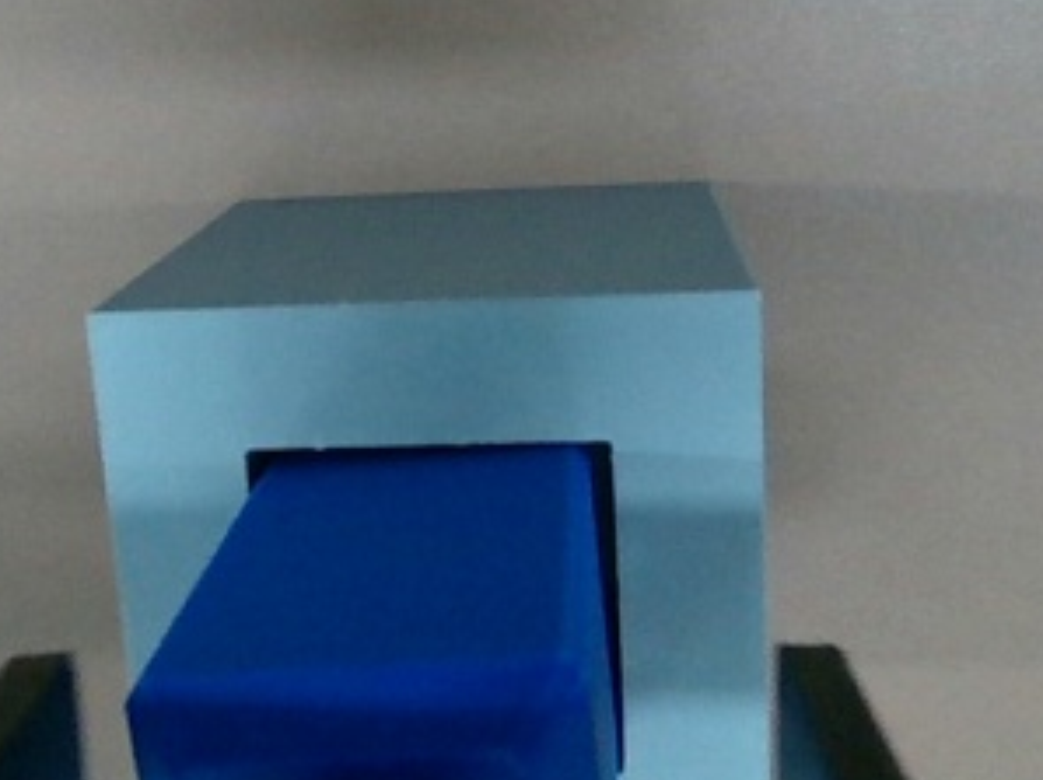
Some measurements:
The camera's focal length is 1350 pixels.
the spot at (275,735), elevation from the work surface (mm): 137
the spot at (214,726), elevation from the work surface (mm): 136
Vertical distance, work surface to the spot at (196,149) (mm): 0
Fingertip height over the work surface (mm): 112
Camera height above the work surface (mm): 255
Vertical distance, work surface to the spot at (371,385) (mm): 79
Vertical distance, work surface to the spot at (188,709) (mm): 136
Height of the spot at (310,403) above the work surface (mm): 79
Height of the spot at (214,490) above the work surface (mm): 78
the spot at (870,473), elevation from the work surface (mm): 0
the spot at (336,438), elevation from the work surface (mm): 79
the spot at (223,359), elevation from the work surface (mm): 79
